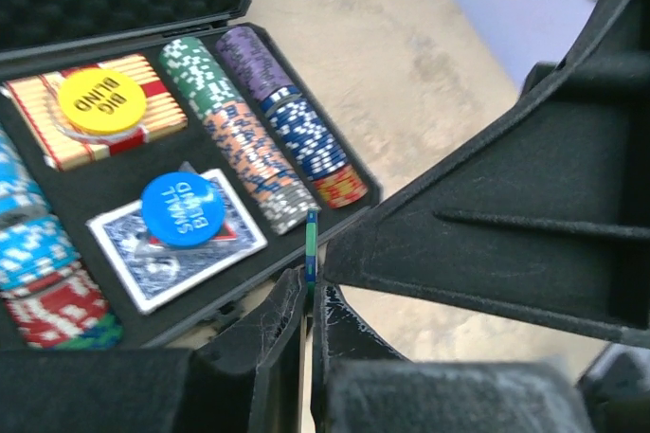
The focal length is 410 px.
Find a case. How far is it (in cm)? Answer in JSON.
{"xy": [15, 29], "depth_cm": 27.8}
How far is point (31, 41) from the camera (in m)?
0.283
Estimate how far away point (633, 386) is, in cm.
43.6
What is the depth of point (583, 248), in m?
0.100
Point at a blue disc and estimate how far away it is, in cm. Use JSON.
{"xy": [183, 201], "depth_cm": 25.3}
